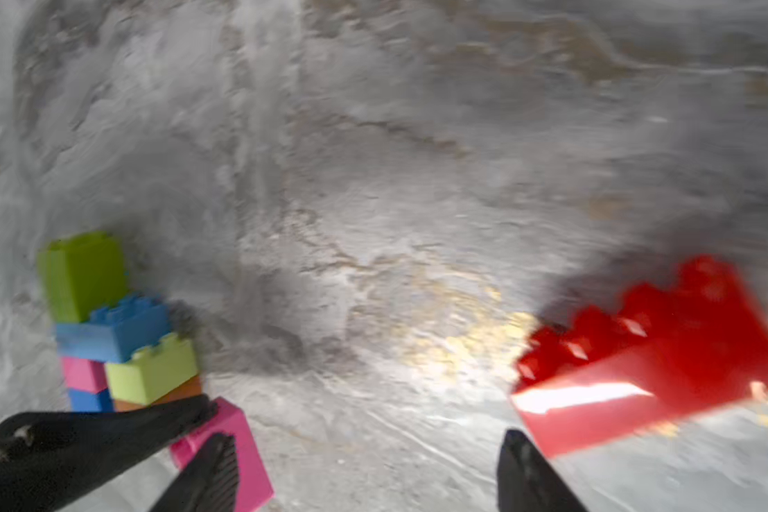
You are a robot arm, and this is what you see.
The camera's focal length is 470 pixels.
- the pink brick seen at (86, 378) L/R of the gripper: left
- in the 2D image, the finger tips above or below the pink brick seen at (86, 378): below
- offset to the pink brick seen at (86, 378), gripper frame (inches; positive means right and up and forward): [-6, -4, 5]
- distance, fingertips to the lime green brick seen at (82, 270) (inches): 9
